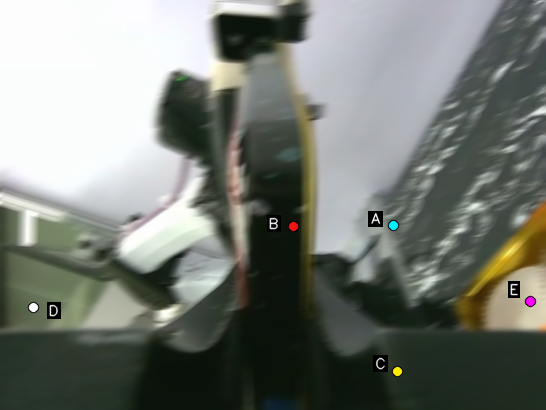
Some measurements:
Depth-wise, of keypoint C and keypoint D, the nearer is keypoint C.
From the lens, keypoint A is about 66.1cm away.
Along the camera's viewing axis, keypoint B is 8.0cm out.
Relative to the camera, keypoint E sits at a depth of 32.3cm.
